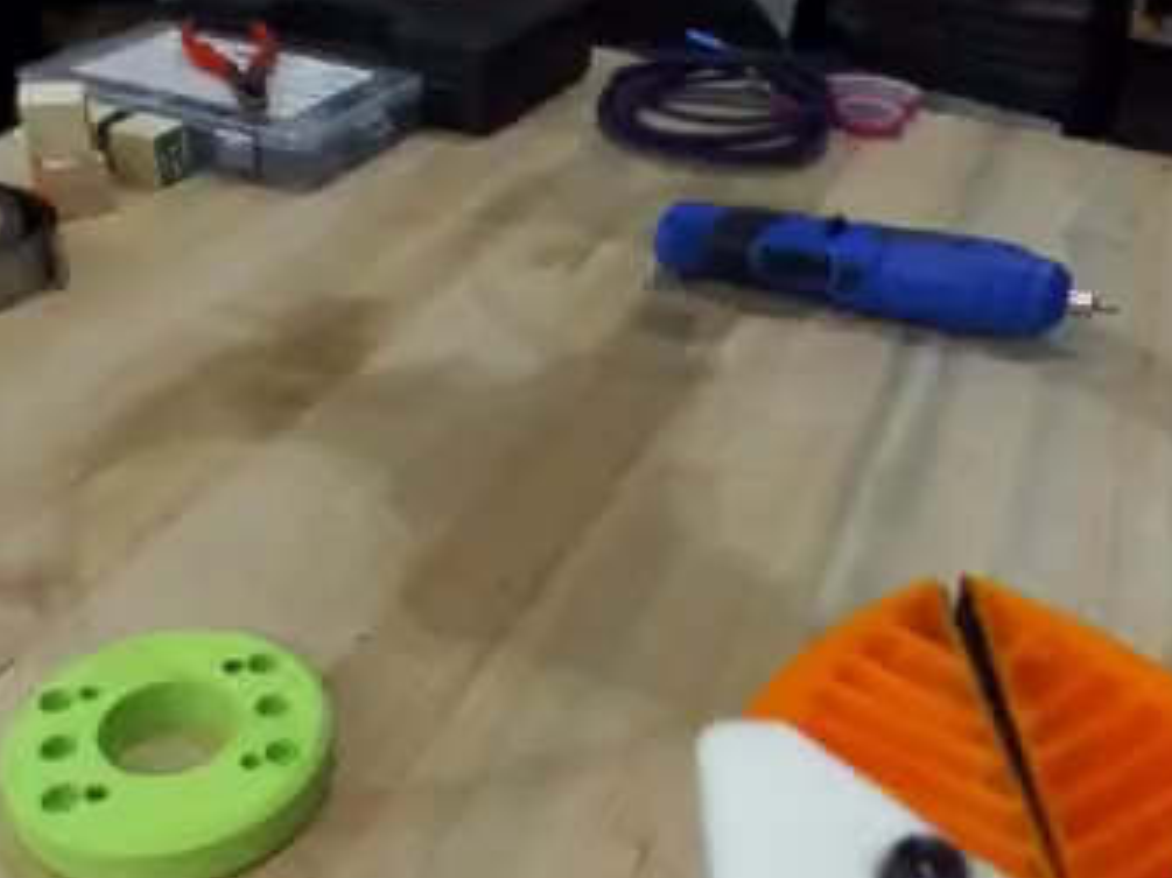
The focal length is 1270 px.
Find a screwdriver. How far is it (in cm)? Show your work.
Location: (956, 281)
Opposite edges: (654, 243), (1105, 302)
Span in the image = sqrt((1105 - 654)^2 + (302 - 243)^2) = 455 px
Real span: about 23.5 cm
Depth = focal length * real span / span in the image = 1270 * 23.5 / 455 = 65.6 cm
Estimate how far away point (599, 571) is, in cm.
46.1
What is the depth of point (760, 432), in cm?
54.5
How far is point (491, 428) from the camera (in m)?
0.531
